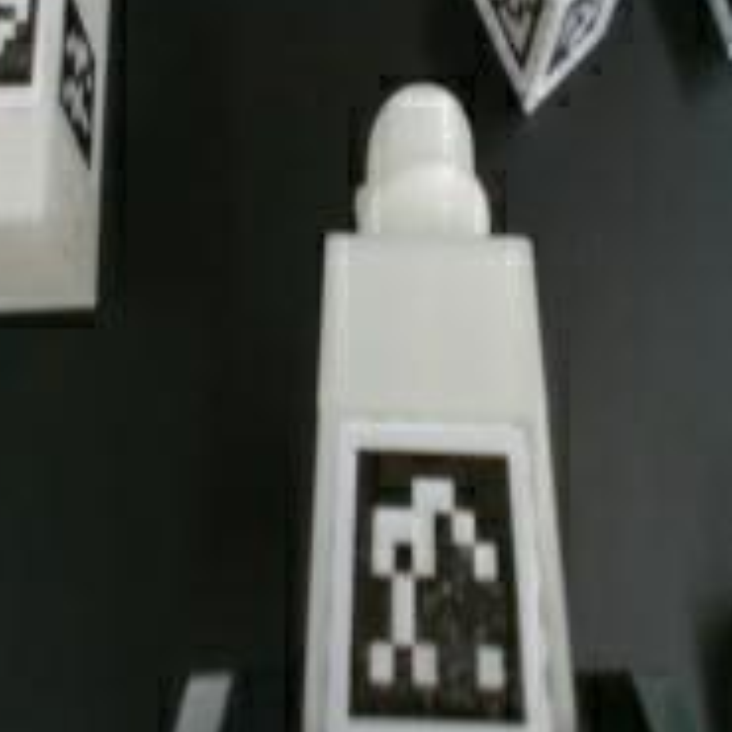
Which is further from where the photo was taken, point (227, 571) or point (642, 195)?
point (642, 195)

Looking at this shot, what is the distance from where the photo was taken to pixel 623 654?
0.165 metres

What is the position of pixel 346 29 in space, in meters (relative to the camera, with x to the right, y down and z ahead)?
(-0.006, -0.058, 0.192)

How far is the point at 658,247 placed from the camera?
18.6cm

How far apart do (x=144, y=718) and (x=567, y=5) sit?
0.151m

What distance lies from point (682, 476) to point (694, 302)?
0.101 feet

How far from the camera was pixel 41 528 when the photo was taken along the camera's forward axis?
0.531 ft

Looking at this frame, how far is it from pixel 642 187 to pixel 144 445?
0.150m

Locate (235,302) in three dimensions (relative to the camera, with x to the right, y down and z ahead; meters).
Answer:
(-0.036, -0.010, 0.175)

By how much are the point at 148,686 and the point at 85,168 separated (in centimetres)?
7.8

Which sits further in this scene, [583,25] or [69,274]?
[583,25]

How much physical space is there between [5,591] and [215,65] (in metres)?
0.097

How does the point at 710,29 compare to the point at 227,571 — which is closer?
the point at 227,571

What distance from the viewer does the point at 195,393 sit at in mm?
170

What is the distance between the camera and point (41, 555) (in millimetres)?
161

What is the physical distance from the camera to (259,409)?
0.170 meters

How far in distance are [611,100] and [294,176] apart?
98 millimetres

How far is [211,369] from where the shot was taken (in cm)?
17.1

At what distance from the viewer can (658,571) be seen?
6.67 inches

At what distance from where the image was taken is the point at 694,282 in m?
0.184

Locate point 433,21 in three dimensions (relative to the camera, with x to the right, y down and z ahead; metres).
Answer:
(0.021, -0.060, 0.194)
